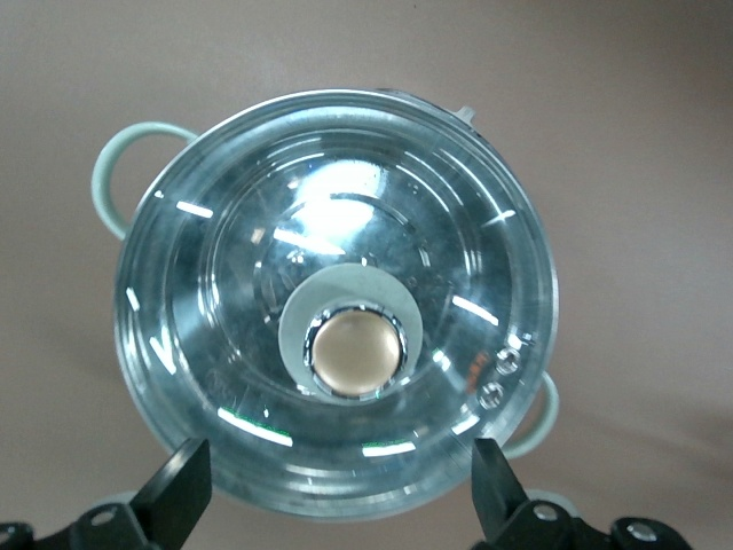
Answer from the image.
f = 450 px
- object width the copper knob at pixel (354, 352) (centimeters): 4
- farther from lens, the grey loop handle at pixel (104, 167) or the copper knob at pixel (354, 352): grey loop handle
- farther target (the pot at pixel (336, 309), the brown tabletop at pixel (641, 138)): brown tabletop
